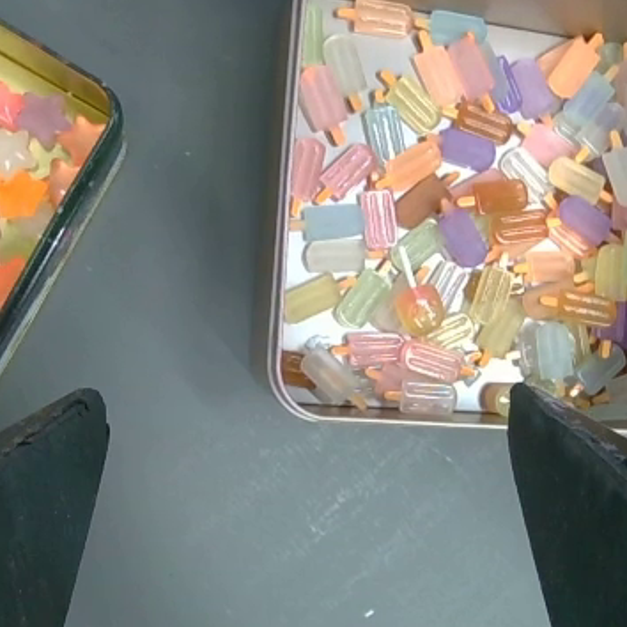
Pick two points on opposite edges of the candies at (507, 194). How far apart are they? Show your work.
Actual span ≈ 2.5 cm
Endpoints: (473, 194), (526, 194)
Span in pixels = 526 - 473 = 53 px
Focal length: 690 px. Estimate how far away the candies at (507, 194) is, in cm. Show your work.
Distance from the camera = focal length * actual span / span in pixels = 690 * 2.5 / 53 = 32.5 cm
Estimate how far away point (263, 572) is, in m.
0.310
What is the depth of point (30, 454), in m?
0.110
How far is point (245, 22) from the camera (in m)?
0.303
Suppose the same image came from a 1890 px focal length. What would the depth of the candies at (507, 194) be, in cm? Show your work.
Distance from the camera = focal length * actual span / span in pixels = 1890 * 2.5 / 53 = 89.2 cm
